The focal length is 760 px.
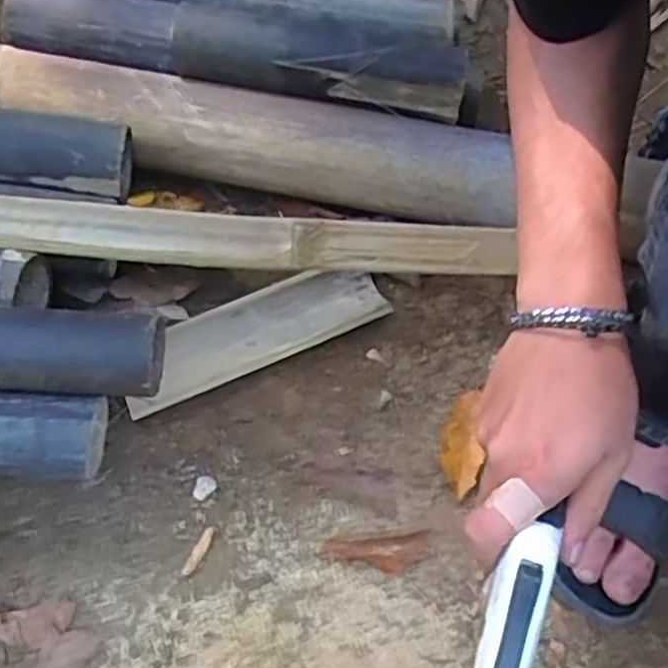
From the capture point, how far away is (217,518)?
0.57 meters

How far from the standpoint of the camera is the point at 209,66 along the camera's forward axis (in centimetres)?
63.9

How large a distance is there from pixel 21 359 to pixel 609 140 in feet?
1.22

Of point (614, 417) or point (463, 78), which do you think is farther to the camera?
point (463, 78)

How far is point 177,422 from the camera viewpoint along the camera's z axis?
603 mm

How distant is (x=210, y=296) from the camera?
2.138ft

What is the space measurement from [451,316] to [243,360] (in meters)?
0.18

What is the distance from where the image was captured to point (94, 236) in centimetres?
55.5

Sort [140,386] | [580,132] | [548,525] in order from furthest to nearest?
[140,386], [580,132], [548,525]

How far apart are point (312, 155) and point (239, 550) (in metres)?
0.32

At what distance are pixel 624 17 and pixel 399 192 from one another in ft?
0.81

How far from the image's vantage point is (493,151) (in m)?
0.62

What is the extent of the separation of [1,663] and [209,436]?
0.20 m

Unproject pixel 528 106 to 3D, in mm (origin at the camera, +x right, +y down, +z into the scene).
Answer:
(109, -127, 419)

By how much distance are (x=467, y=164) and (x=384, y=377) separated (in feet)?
0.62

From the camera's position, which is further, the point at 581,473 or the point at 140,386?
the point at 140,386

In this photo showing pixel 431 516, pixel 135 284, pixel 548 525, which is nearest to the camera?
pixel 548 525

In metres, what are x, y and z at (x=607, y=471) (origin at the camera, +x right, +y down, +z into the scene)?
(0.135, 0.068, 0.377)

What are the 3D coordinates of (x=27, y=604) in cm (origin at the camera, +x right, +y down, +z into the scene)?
(-21.1, 18.6, 52.5)

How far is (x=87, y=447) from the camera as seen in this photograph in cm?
47.5

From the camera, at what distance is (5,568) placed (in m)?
0.54

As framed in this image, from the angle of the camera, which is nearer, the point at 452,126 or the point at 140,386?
the point at 140,386

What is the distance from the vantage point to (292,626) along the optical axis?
0.53 metres
